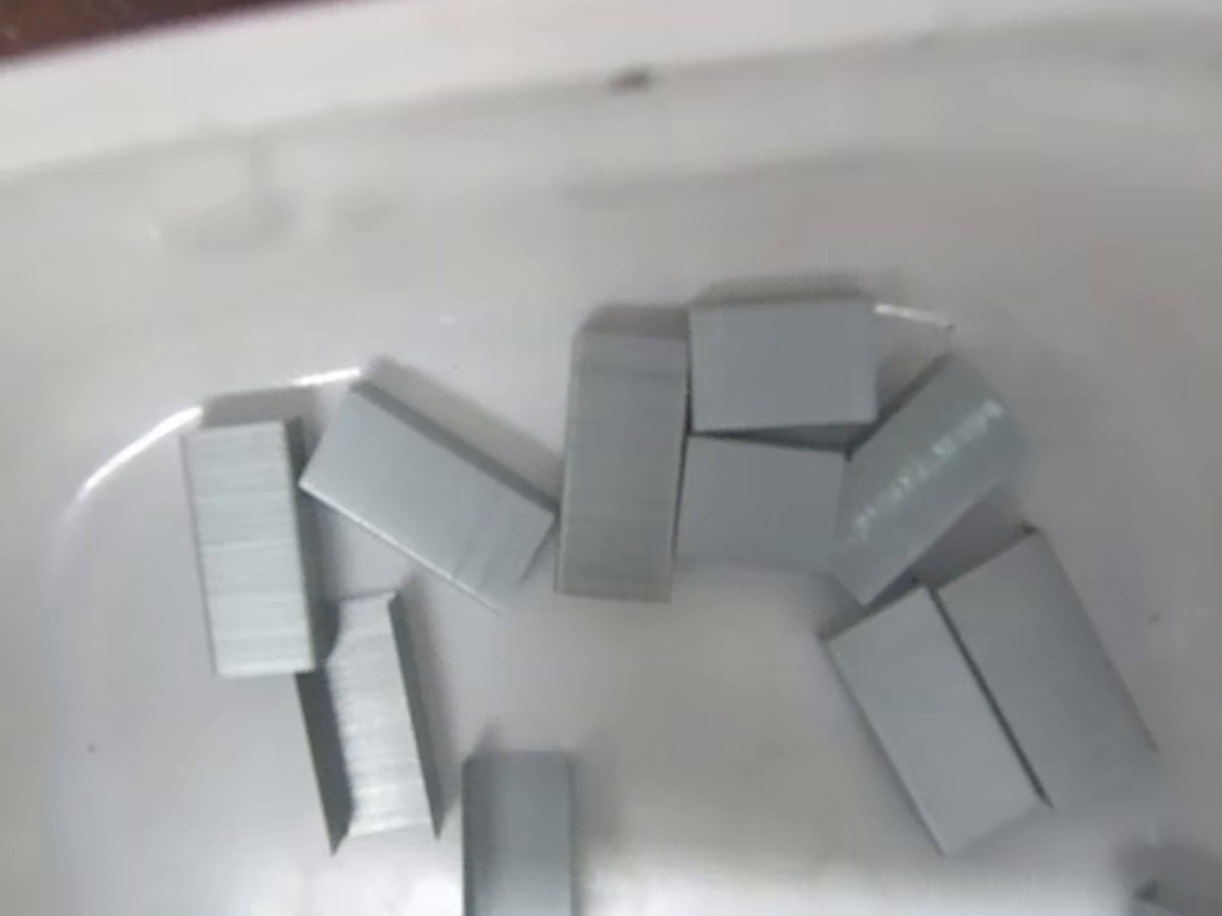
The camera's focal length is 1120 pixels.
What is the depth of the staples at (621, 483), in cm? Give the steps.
True span ~ 2.7 cm
Opposite edges: (612, 597), (634, 332)
Span in the image = sqrt((634 - 612)**2 + (597 - 332)**2) = 266 px
Distance = focal length * true span / span in the image = 1120 * 2.7 / 266 = 11.4 cm
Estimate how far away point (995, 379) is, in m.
0.12
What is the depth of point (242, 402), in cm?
12.5
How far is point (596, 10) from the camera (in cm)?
6.0
